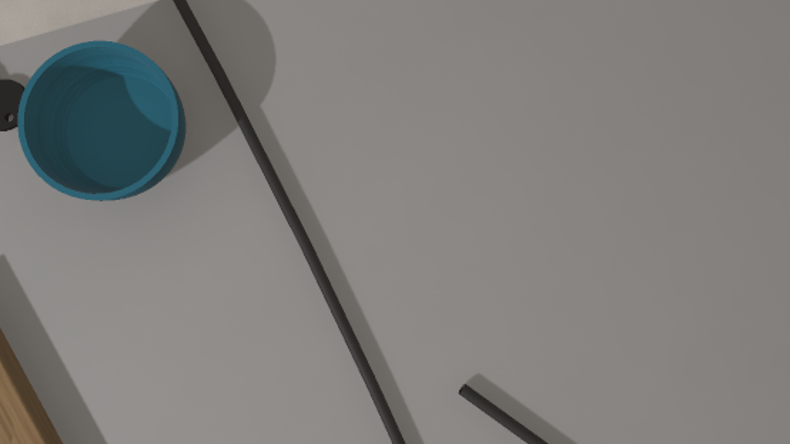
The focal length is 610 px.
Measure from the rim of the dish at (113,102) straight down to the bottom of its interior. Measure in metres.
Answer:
0.024 m
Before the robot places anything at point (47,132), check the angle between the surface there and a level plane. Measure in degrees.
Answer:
76 deg
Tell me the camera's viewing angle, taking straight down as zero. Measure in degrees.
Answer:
3 deg
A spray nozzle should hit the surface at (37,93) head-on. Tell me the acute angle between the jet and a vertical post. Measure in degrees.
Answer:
85 deg
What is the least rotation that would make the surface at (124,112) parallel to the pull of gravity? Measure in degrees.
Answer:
90 deg
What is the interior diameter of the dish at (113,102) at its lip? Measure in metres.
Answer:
0.060 m
